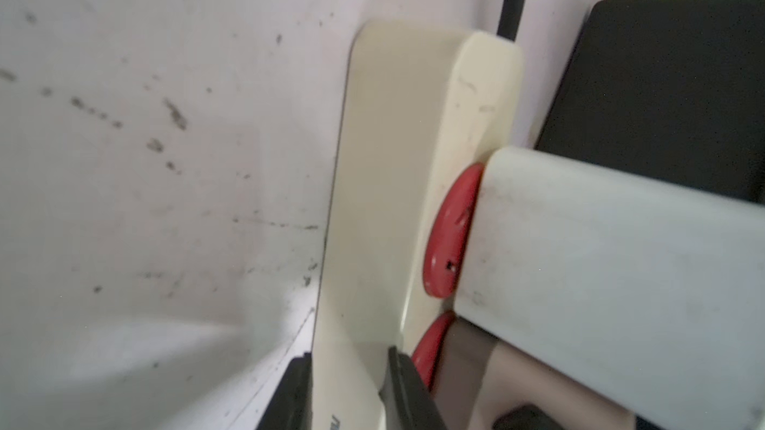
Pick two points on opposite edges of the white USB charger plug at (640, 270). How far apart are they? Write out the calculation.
Real span ≈ 4.4 cm
Opposite edges: (579, 383), (686, 188)
Span in pixels = √((686 − 579)² + (383 − 188)²) = 222 px
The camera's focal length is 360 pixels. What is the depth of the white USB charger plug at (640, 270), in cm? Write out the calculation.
Depth = focal length × real span ÷ span in pixels = 360 × 4.4 ÷ 222 = 7.1 cm
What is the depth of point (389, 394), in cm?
8.3
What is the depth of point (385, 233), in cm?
8.5
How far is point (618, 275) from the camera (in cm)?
7.5
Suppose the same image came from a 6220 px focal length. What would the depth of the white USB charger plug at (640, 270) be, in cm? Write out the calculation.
Depth = focal length × real span ÷ span in pixels = 6220 × 4.4 ÷ 222 = 123.3 cm
